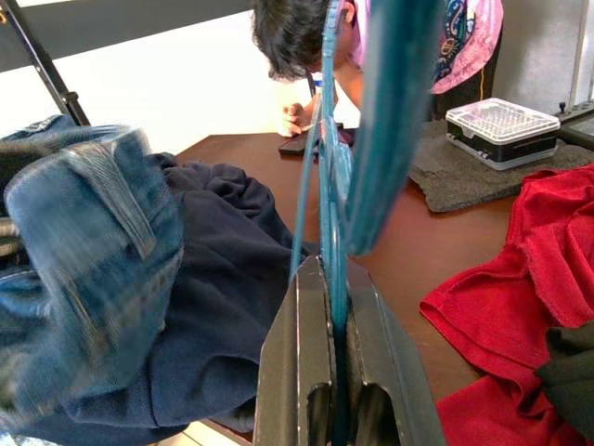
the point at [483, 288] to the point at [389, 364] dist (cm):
29.5
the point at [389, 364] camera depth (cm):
6.7
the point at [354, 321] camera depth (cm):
7.4
